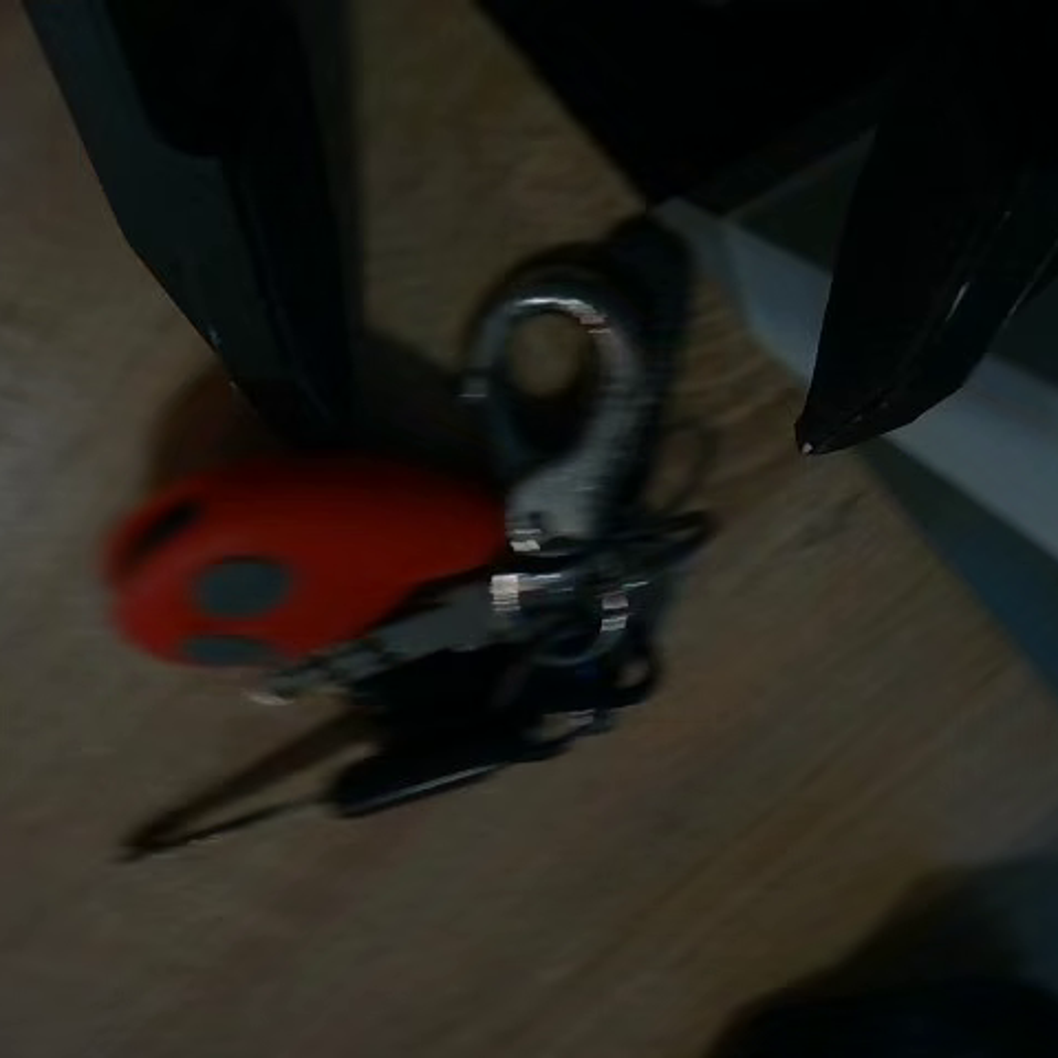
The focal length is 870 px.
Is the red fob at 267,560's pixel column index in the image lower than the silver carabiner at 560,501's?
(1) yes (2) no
(1)
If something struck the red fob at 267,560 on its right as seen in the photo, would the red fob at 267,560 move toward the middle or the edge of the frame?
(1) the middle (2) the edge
(2)
